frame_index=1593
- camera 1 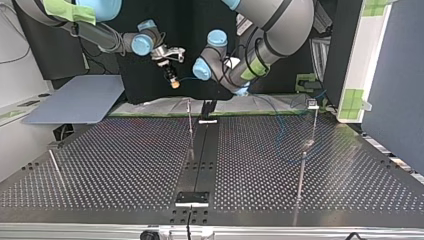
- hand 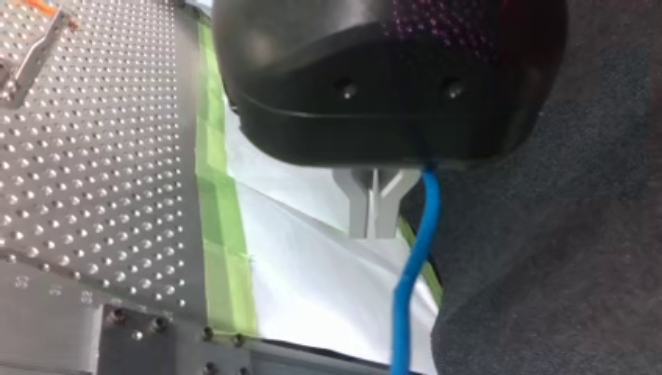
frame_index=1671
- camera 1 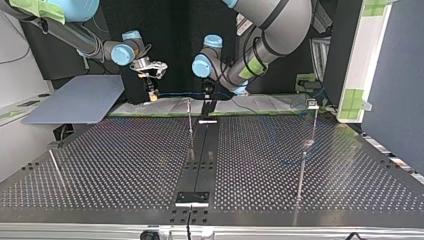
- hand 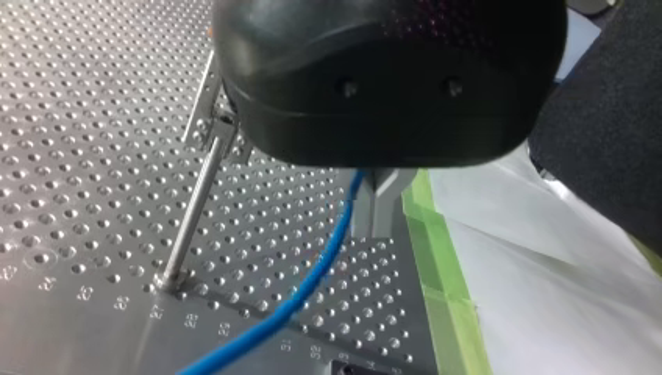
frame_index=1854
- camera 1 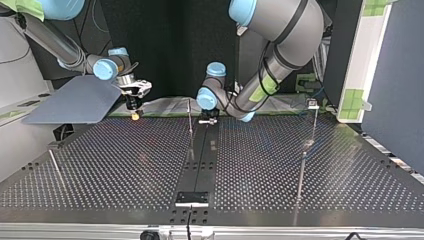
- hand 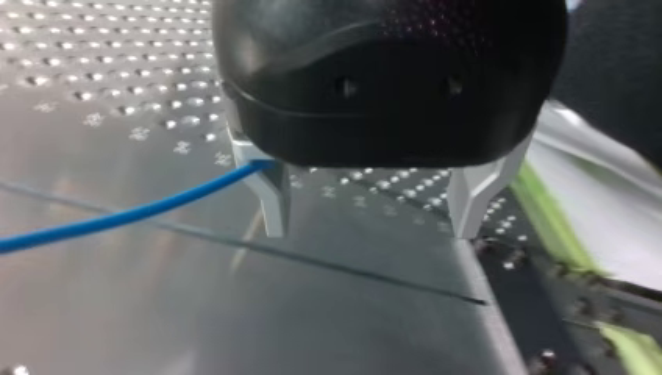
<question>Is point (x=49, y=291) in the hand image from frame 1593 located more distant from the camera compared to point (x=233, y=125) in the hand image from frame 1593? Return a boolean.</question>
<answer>false</answer>
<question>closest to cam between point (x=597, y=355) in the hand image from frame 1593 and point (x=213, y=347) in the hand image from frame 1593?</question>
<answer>Of the two, point (x=597, y=355) in the hand image from frame 1593 and point (x=213, y=347) in the hand image from frame 1593, the one nearest the camera is point (x=213, y=347) in the hand image from frame 1593.</answer>
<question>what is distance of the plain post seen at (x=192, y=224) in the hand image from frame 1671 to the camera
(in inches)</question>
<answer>In camera coordinates, the plain post seen at (x=192, y=224) in the hand image from frame 1671 has a depth of 10.4 in.</answer>
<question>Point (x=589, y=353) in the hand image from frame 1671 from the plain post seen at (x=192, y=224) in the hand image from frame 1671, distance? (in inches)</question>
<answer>The plain post seen at (x=192, y=224) in the hand image from frame 1671 lies at a distance from point (x=589, y=353) in the hand image from frame 1671 of about 15.0 in.</answer>
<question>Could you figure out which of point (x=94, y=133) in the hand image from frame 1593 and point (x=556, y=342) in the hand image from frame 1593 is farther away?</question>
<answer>Of point (x=94, y=133) in the hand image from frame 1593 and point (x=556, y=342) in the hand image from frame 1593, the one sitting further away is point (x=556, y=342) in the hand image from frame 1593.</answer>
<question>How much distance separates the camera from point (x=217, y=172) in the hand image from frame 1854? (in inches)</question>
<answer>Measured from the camera, point (x=217, y=172) in the hand image from frame 1854 is 9.0 in away.</answer>
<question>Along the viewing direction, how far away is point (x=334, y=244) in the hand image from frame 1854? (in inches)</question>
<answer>The z-distance from the camera to point (x=334, y=244) in the hand image from frame 1854 is 9.1 in.</answer>
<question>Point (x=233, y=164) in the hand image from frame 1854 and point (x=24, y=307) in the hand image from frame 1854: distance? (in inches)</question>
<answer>The vector from point (x=233, y=164) in the hand image from frame 1854 to point (x=24, y=307) in the hand image from frame 1854 has a length of 4.6 in.</answer>
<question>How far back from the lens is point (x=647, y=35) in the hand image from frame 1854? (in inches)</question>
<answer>The camera is separated from point (x=647, y=35) in the hand image from frame 1854 by 28.7 in.</answer>
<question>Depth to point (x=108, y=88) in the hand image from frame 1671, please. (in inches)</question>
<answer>Looking through the camera, point (x=108, y=88) in the hand image from frame 1671 is about 16.4 in away.</answer>
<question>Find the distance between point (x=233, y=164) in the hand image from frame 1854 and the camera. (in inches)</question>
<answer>Looking through the camera, point (x=233, y=164) in the hand image from frame 1854 is about 9.4 in away.</answer>
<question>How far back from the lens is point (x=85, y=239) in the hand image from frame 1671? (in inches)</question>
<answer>Measured from the camera, point (x=85, y=239) in the hand image from frame 1671 is 11.5 in away.</answer>
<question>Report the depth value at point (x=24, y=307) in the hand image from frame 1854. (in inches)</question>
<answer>Point (x=24, y=307) in the hand image from frame 1854 lies at roughly 5.6 in from the camera.</answer>
